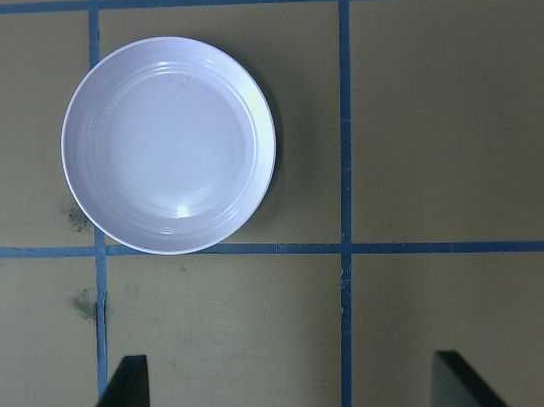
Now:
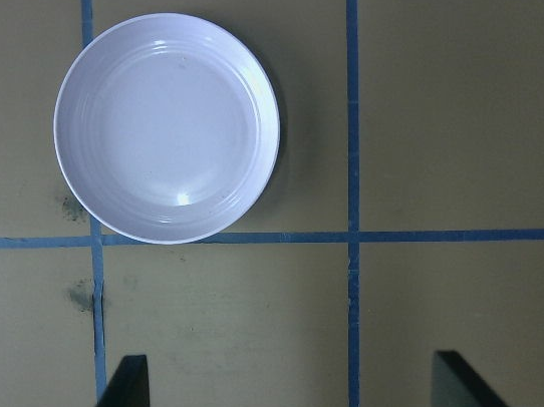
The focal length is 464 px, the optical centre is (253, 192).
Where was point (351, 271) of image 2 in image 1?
[344, 281]
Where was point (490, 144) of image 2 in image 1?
[475, 161]
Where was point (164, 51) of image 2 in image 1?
[167, 72]
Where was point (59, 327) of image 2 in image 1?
[63, 334]
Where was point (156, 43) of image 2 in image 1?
[159, 64]
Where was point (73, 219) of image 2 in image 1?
[78, 230]
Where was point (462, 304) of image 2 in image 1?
[449, 313]
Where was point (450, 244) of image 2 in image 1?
[437, 255]
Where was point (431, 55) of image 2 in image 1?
[418, 77]
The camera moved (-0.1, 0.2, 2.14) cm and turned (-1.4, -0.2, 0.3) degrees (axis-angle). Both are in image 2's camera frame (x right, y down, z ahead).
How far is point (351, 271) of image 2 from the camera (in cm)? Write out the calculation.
In image 1: (344, 281)
Lens distortion: small
Without the rotation = (344, 281) rotated by (1.4, 0.2, -0.3) degrees = (346, 269)
Parallax in x = 346 − 351 = -5 px, too small to triangulate
Depth ≈ 42.3 cm
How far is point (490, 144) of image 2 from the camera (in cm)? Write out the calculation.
In image 1: (475, 161)
Lens distortion: small
Without the rotation = (475, 161) rotated by (1.4, 0.2, -0.3) degrees = (477, 148)
Parallax in x = 477 − 490 = -13 px
Pixels from centre = 477 − 253 = 224 px
Depth = (focal length × move right − pixels from centre × move ahead) / parallax = (464 × (-0.1) − 224 × 2.14) / (-13) = (-46.4 − 479.36) / (-13) = -525.76 / (-13) = 40.4 cm
